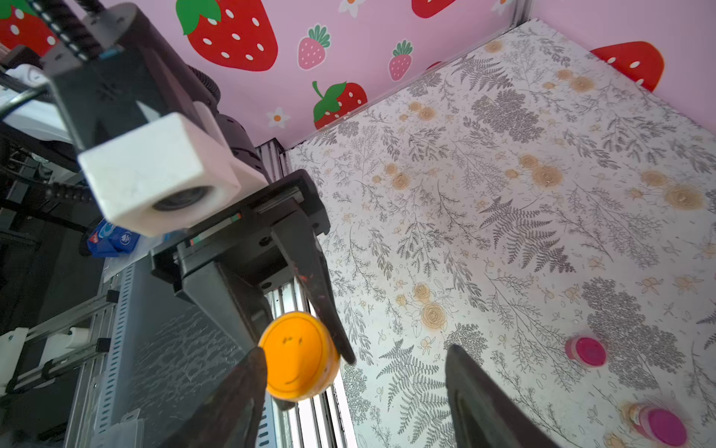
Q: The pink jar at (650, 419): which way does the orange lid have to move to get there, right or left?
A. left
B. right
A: B. right
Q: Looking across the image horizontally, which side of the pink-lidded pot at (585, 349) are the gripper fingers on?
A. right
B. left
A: B. left
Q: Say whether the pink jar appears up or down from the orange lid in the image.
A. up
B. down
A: B. down
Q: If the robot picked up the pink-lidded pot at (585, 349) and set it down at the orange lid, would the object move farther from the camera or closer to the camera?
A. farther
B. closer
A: B. closer
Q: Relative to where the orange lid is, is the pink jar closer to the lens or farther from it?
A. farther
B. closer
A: A. farther
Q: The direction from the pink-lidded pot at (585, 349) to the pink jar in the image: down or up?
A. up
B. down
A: B. down
